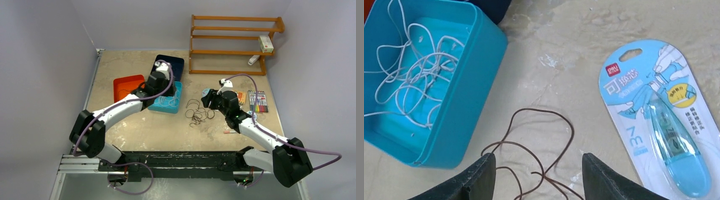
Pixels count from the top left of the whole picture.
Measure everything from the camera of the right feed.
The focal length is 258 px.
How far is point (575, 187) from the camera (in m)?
0.249
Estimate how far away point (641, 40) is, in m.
0.249
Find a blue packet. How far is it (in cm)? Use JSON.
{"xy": [664, 122], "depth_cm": 21.2}
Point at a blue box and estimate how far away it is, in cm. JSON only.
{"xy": [463, 125], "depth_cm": 29.0}
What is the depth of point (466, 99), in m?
0.281
